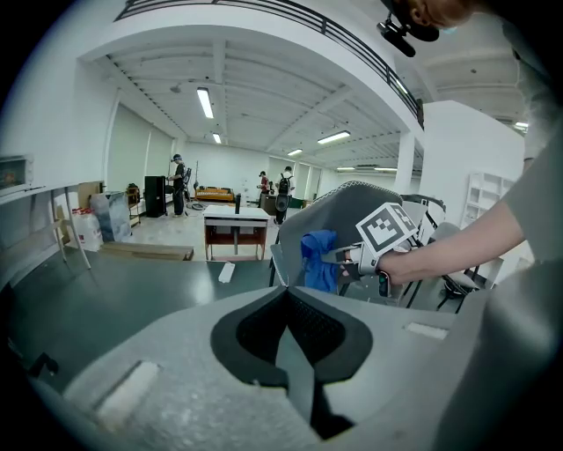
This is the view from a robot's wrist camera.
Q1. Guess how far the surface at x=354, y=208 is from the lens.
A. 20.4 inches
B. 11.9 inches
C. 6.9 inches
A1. B.

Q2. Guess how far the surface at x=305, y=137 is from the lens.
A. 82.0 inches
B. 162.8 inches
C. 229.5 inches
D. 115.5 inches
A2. B.

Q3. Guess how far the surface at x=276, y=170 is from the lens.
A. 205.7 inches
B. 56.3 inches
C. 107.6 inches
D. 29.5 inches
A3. A.

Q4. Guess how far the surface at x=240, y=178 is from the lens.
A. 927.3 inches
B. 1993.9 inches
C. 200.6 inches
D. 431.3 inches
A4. C.

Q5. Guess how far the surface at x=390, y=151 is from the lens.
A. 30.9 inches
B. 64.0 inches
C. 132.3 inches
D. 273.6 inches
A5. C.

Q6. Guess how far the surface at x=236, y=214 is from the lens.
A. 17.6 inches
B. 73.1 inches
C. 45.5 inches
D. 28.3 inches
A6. C.

